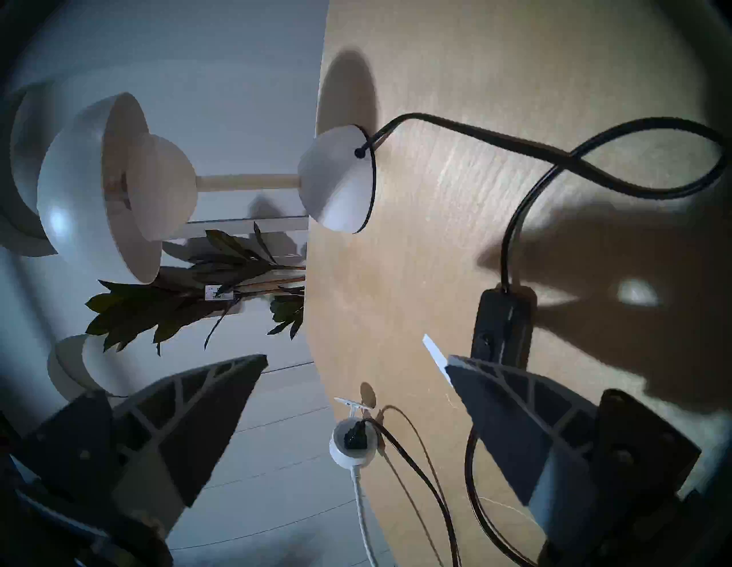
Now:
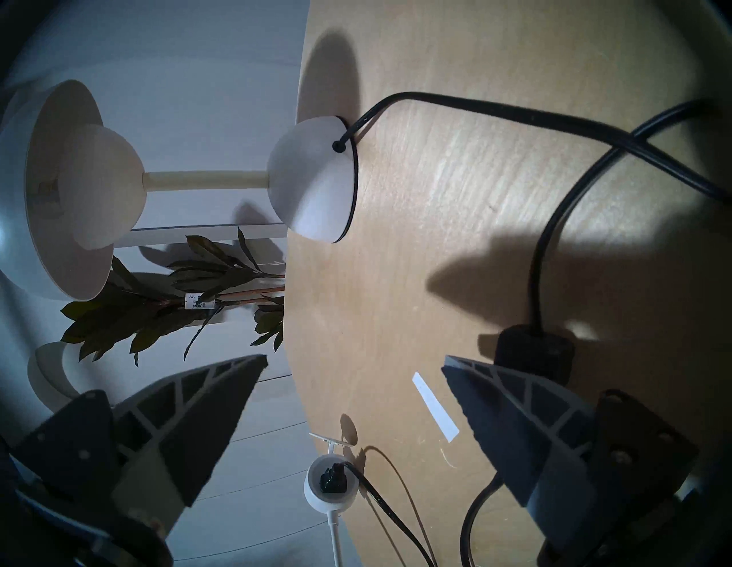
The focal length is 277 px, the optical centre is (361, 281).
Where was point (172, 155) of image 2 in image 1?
[188, 153]
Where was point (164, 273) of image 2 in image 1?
[184, 267]
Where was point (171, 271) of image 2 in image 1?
[191, 264]
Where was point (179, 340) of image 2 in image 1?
[200, 330]
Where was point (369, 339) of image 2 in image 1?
[386, 313]
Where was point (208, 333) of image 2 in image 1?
[227, 323]
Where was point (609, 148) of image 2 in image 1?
[552, 165]
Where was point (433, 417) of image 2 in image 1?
[439, 369]
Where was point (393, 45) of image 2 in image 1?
[404, 71]
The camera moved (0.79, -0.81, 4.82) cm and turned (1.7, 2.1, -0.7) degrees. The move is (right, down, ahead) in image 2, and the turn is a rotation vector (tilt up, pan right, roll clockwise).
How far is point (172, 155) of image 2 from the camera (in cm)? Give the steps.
Same point in image 1: (188, 153)
Lens distortion: too large to triangulate
Estimated depth: about 116.8 cm
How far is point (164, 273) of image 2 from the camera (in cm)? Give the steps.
Same point in image 1: (184, 267)
Lens distortion: too large to triangulate
Estimated depth: about 124.1 cm
